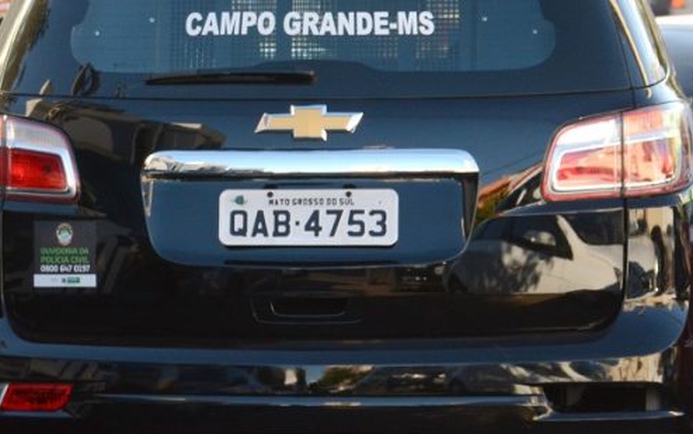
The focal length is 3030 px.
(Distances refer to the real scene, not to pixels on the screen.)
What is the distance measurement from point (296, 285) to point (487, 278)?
0.40 metres

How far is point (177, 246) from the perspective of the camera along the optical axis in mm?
6455

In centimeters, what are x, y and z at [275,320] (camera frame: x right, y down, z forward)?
(-15, 22, 642)

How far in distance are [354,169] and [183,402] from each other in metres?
0.61

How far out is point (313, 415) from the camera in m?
6.35

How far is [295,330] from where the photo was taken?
6415 millimetres

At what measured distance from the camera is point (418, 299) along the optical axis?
21.0 feet

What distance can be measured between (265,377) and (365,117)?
0.60 metres

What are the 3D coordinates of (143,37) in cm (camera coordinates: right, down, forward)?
(-44, -39, 663)

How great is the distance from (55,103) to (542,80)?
1.06m

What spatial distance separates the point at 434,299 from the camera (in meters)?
6.40

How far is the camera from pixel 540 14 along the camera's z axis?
658 centimetres

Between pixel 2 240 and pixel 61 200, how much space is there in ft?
0.52

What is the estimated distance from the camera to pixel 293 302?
253 inches

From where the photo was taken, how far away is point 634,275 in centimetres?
647

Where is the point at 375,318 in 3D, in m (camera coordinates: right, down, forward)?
(0.06, 0.21, 6.40)

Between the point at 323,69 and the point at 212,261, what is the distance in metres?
0.49

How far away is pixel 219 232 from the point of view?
254 inches
